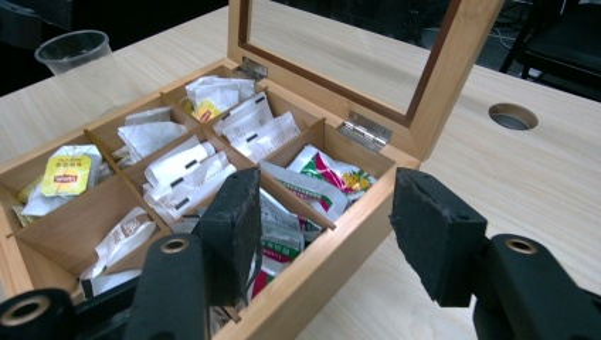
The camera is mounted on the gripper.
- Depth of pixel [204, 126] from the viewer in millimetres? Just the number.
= 247
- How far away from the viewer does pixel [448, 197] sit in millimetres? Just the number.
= 79
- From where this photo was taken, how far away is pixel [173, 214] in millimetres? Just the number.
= 191
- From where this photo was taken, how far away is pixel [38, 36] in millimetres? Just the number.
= 196
